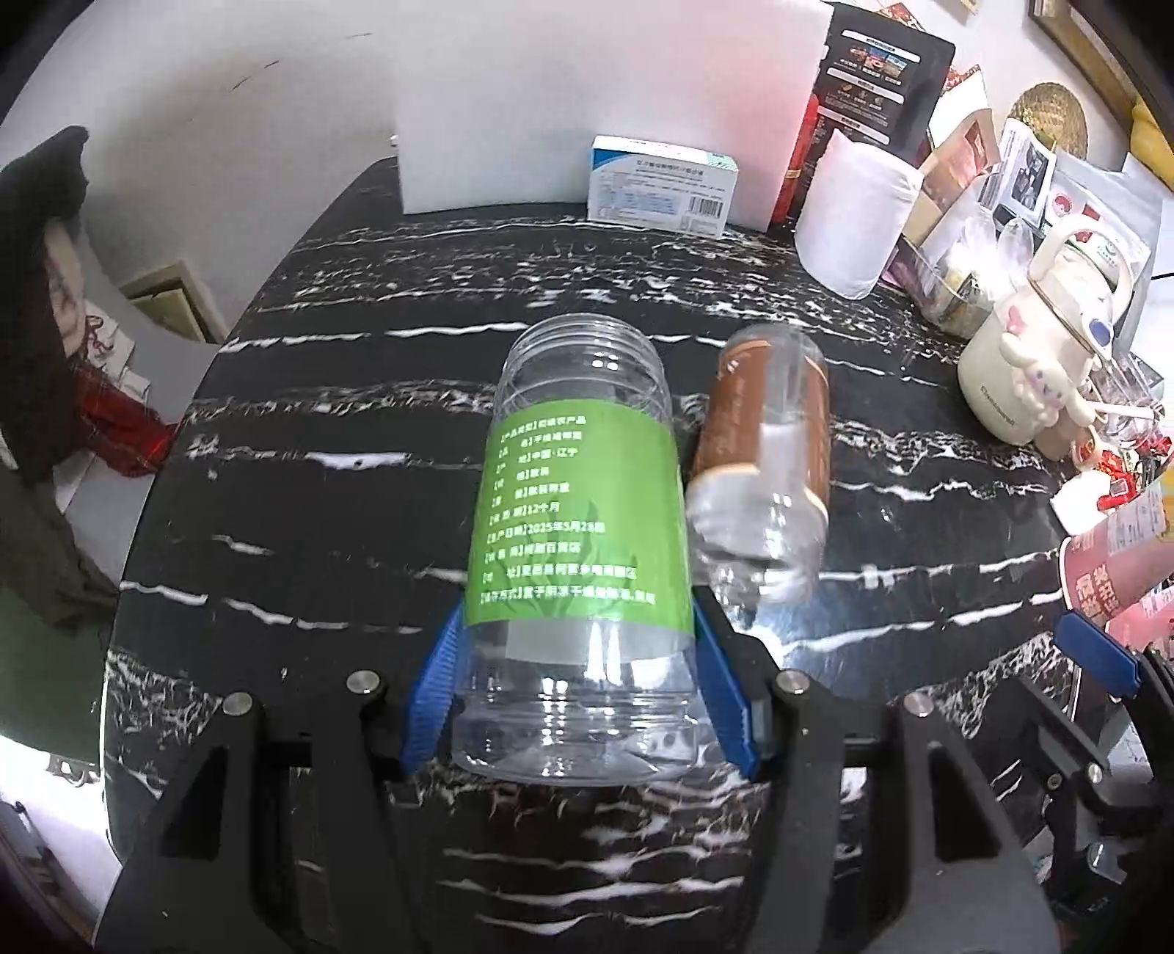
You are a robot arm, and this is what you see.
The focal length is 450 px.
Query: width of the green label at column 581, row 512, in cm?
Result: 5.2 centimeters
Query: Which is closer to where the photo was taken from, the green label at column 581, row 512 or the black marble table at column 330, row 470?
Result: the green label
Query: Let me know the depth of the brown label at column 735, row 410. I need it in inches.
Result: 7.0 inches
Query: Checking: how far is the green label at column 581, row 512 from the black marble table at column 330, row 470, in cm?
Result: 17.3 centimeters
